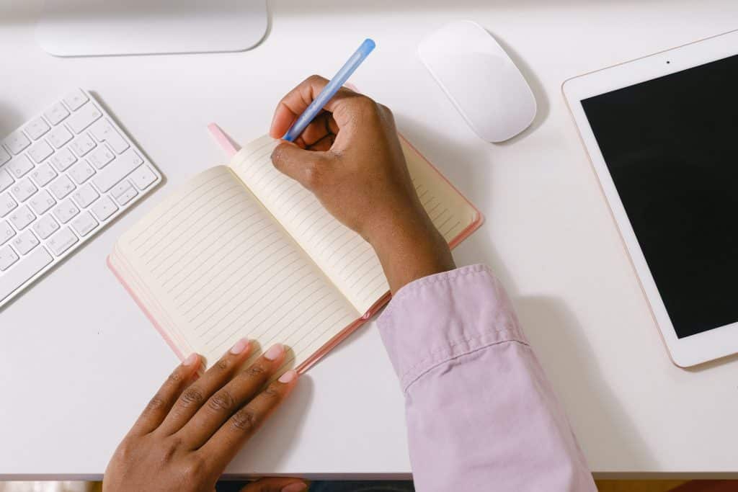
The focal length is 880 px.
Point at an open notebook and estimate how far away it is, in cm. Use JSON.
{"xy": [264, 260], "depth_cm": 70.4}
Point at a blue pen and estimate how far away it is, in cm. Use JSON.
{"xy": [329, 91], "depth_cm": 69.5}
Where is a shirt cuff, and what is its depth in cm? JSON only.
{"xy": [447, 320], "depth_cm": 64.4}
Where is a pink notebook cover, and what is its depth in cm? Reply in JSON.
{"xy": [346, 330], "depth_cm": 69.1}
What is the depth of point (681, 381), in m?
0.68
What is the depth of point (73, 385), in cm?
69.4
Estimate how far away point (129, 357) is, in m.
0.70
